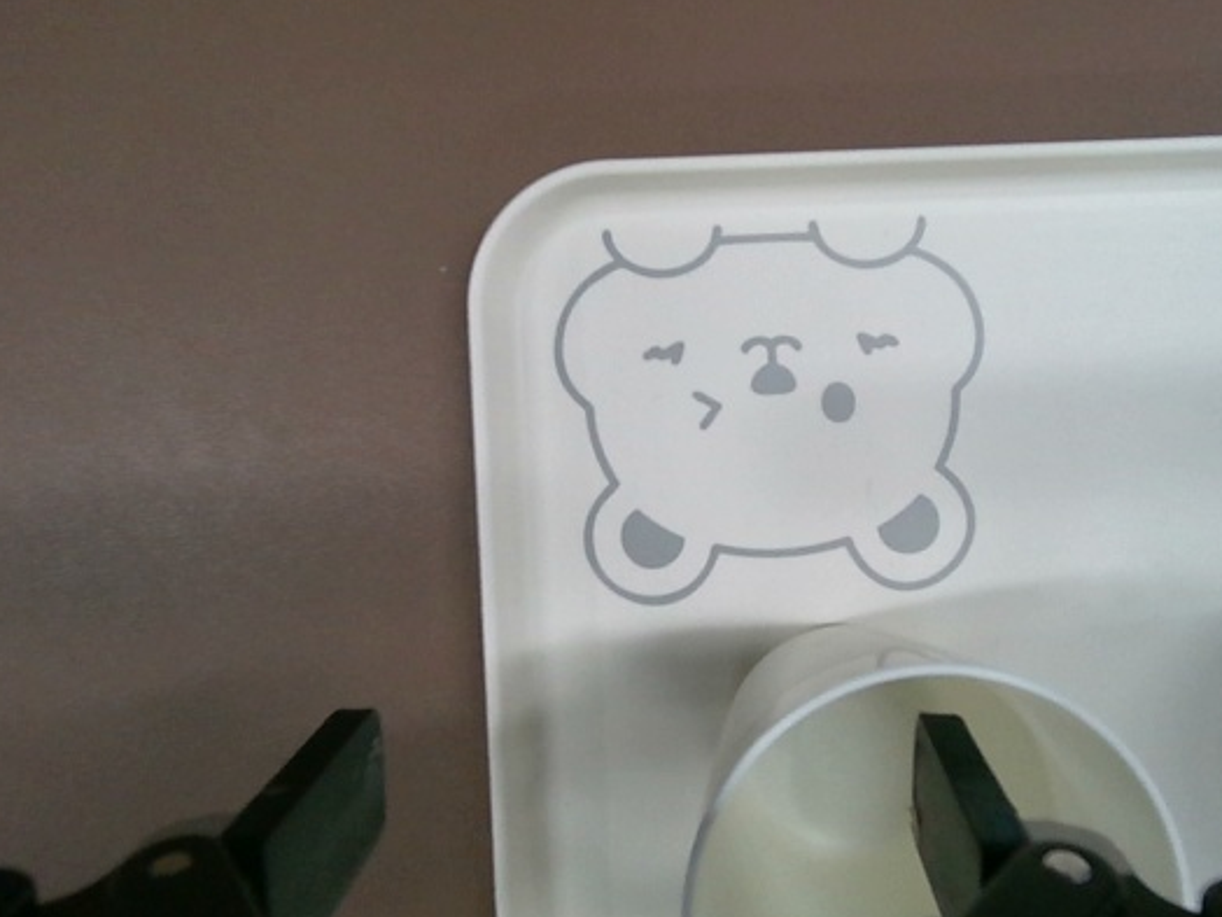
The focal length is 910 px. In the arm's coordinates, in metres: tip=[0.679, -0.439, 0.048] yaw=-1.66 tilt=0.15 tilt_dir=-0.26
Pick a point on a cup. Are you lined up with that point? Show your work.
Cup: pixel (847, 782)
Spot straight below the gripper: (656, 694)
Error right in the picture ≈ 0.045 m
Error up in the picture ≈ -0.022 m
Picture right, in the arm's axes = (cos(yaw), sin(yaw)) = (cos(-1.66), sin(-1.66)) = (-0.089, -0.996)
Picture up, in the arm's axes = (-sin(yaw), cos(yaw)) = (0.996, -0.089)
Move = error right × picture right + error up × picture up = 0.045 × (-0.089, -0.996) + (-0.022) × (0.996, -0.089) = (-0.026, -0.043) m
Target = tip + move = (0.679, -0.439) + (-0.026, -0.043) = (0.653, -0.482) m
Distance to move = √((-0.026)² + (-0.043)²) = 0.050 m
Lined up (within 0.02 m)? 0.050 ≥ 0.02, so no
